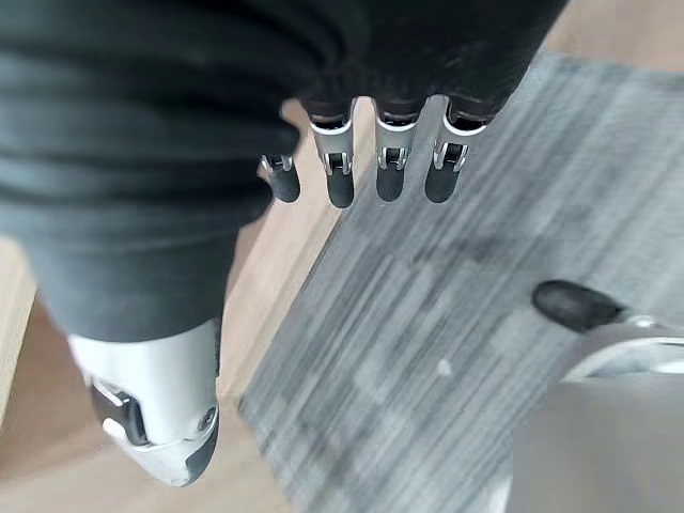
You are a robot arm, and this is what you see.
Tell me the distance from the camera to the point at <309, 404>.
Looks like 71.5 centimetres.
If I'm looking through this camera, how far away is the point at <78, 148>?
Approximately 4.0 centimetres.
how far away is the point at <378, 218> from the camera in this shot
The depth is 65.4 centimetres.
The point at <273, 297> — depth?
69.7 centimetres from the camera.
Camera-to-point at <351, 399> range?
Maybe 67.0 centimetres.
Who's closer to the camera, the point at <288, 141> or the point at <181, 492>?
The point at <288, 141> sits closer.
